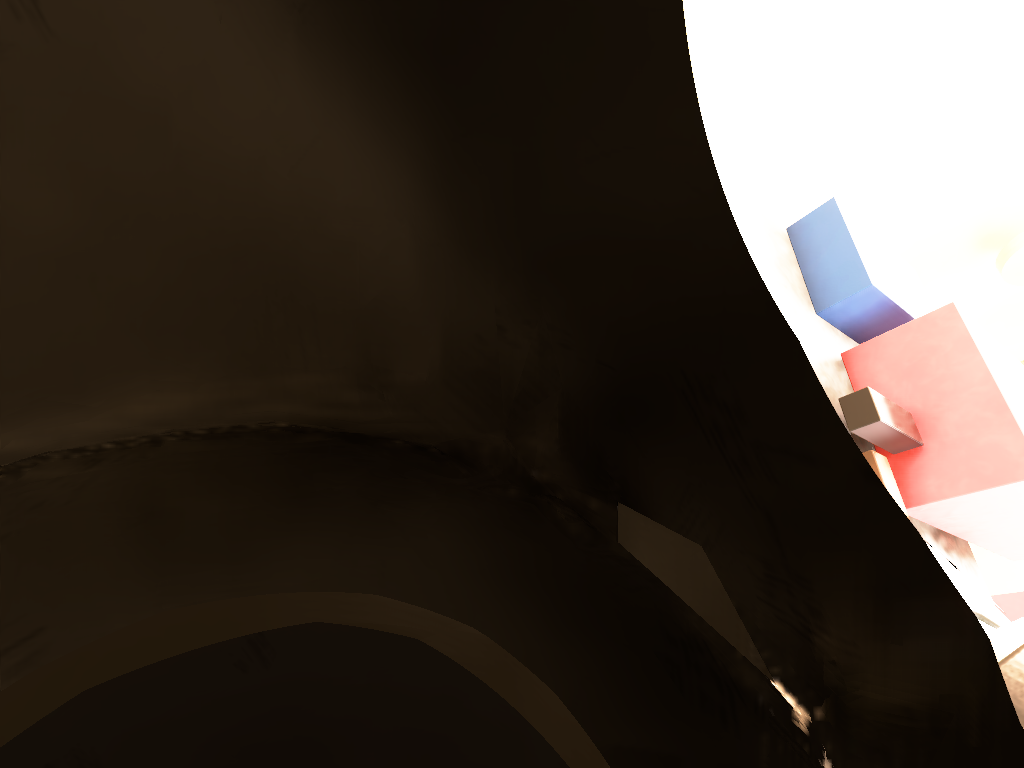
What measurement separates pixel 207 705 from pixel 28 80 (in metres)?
0.064

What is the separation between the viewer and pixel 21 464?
0.026 metres

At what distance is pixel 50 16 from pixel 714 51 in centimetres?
223.3

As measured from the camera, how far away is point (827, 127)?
81.18 inches

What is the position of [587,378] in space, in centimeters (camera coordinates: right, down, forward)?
(0.4, 0.0, 3.1)

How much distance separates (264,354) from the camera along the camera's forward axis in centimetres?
3.1

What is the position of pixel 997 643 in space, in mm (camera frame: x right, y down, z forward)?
(53, 28, 59)

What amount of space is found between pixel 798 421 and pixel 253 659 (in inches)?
2.67

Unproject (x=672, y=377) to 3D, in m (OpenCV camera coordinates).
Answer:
(0.007, 0.000, 0.025)

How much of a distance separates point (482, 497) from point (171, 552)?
14mm

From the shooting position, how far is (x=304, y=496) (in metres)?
0.023

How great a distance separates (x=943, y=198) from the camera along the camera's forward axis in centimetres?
232.6

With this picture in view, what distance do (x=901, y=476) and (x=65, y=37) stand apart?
0.918 metres

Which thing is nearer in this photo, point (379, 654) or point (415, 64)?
point (415, 64)

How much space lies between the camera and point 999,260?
2363 mm

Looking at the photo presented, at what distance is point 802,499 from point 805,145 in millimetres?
2567

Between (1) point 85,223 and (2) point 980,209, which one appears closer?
(1) point 85,223

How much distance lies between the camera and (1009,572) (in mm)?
3065

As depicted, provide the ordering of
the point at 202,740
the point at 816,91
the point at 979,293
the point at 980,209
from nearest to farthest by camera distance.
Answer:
the point at 202,740 < the point at 816,91 < the point at 980,209 < the point at 979,293

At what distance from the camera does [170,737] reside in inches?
2.38

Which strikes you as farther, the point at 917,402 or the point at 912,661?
the point at 917,402

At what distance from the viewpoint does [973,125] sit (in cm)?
204.4

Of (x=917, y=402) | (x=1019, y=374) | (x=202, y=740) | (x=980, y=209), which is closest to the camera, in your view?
(x=202, y=740)
